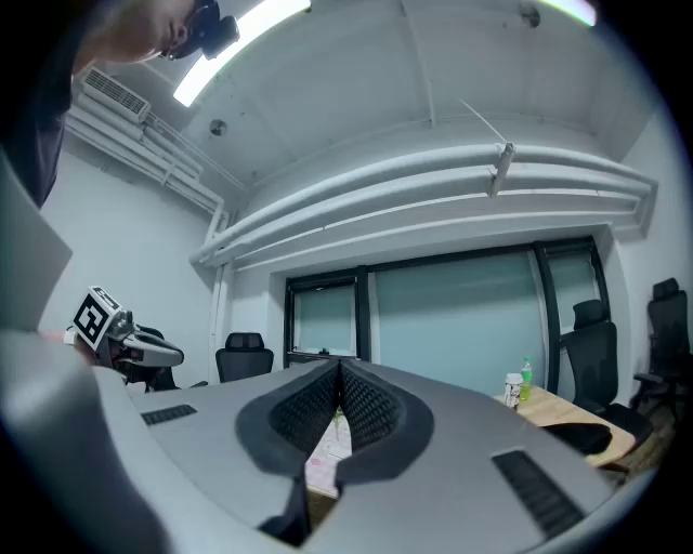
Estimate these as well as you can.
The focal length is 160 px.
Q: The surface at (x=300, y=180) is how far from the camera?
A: Looks like 1.78 meters.
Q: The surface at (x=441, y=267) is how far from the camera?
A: Looks like 1.33 meters.
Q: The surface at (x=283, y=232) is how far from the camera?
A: Looks like 1.27 meters.
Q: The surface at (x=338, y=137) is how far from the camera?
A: Looks like 1.57 meters.
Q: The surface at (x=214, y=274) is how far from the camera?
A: Looks like 1.97 meters.
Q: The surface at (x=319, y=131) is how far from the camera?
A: Looks like 1.49 meters.
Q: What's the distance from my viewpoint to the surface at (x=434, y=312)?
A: Approximately 1.27 meters.
